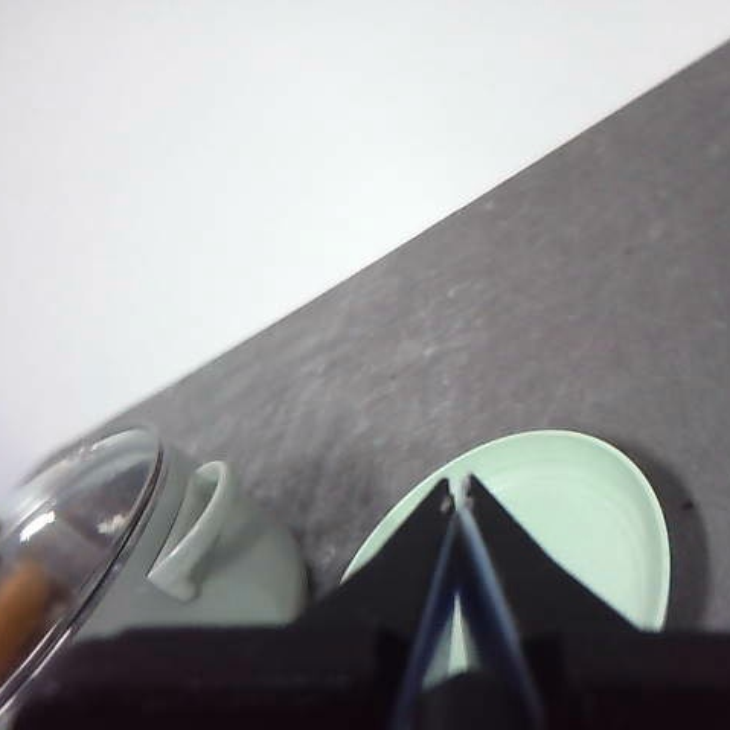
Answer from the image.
Q: With pixel x increasing to the right, is the plate near (579, 497)'s x-coordinate minus the image centre's x negative or positive?
A: positive
Q: A puck slides from the plate near (579, 497) horizontally toward the left border of the image. Will it go over the image's central vertical line?
A: yes
